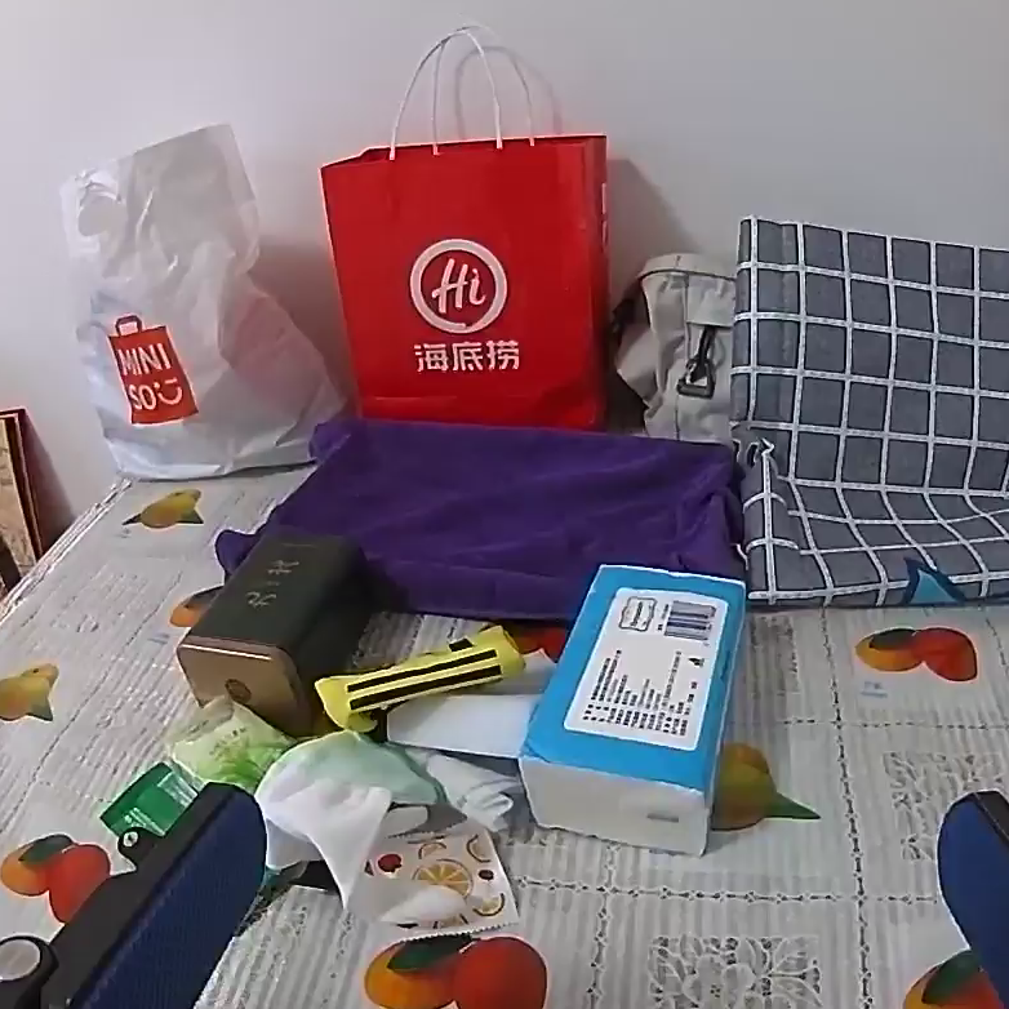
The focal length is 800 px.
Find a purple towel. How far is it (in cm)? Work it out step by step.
Pixel: (509, 520)
Opposite edges: (272, 511), (744, 536)
Apparent span = sqrt((744 - 272)^2 + (536 - 511)^2) = 473 px
Real span: about 36.0 cm
Depth = focal length * real span / apparent span = 800 * 36.0 / 473 = 60.9 cm
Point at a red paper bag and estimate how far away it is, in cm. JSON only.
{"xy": [470, 283], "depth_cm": 64.0}
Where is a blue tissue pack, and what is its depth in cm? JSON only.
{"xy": [638, 706], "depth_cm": 38.2}
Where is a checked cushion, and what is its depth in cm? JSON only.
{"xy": [896, 409], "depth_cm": 60.3}
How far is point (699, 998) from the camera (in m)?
0.32
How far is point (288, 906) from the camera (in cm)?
35.0
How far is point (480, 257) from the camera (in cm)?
62.6
